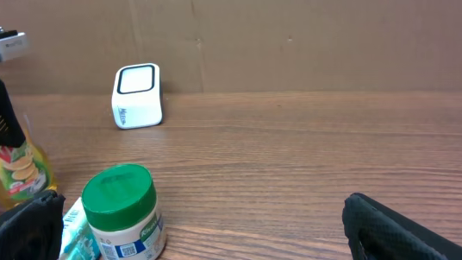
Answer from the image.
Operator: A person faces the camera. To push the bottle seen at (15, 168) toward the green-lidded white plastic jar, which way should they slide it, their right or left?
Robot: left
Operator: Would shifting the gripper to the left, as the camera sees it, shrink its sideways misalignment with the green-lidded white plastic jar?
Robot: yes
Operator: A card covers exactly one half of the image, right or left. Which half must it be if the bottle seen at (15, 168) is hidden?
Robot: left
